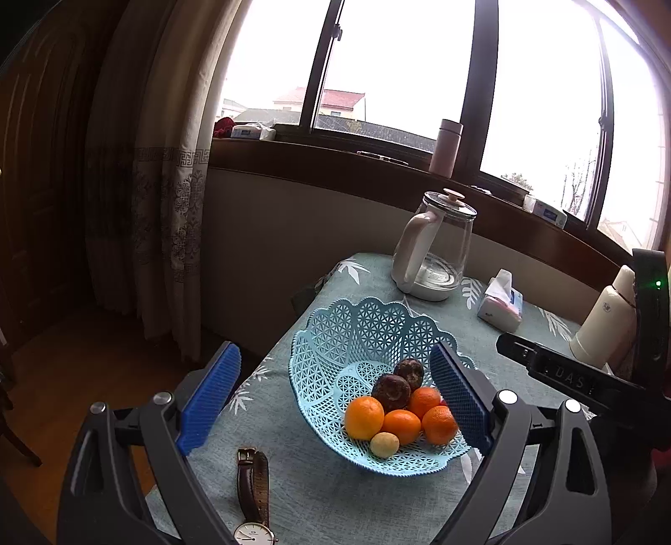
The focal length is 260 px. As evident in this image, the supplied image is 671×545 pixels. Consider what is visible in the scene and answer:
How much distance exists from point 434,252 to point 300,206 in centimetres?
43.3

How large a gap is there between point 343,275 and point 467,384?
0.41m

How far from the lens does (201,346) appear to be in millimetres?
1034

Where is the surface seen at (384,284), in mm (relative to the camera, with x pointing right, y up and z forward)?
(98, -19, 484)

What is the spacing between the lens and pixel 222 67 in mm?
567

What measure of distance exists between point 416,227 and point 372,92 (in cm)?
60.5

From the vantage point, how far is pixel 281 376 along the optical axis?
263 millimetres

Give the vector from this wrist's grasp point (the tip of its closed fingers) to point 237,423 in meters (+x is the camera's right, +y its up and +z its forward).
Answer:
(-0.088, -0.103, 0.068)

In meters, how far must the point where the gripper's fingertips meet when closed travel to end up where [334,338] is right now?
0.17

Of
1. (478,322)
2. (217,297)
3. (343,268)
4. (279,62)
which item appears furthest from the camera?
(217,297)

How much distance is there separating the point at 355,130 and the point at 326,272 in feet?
1.58

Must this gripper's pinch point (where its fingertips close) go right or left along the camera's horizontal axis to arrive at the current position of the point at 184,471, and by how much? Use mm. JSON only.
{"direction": "left", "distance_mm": 36}

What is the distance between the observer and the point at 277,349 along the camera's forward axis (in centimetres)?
30.1

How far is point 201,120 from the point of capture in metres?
0.62

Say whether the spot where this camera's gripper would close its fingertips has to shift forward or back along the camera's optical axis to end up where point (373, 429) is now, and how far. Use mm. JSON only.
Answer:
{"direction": "forward", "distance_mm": 70}

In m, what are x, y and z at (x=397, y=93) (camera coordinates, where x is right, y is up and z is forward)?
(0.209, 0.588, 0.669)

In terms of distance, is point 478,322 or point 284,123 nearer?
point 478,322

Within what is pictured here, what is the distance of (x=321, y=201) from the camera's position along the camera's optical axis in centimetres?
72.0

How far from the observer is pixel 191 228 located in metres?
0.77

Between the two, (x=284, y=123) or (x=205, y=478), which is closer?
(x=205, y=478)

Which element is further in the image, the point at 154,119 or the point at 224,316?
the point at 224,316

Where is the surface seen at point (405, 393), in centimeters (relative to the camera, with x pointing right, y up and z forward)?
(7.6, -12.3, 24.1)

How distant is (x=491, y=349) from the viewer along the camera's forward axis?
0.36 meters

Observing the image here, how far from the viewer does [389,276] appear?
1.717 ft

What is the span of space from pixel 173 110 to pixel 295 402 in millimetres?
913

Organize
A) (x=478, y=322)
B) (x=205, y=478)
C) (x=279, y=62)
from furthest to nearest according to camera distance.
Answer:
(x=279, y=62)
(x=478, y=322)
(x=205, y=478)

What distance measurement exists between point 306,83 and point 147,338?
126.5 cm
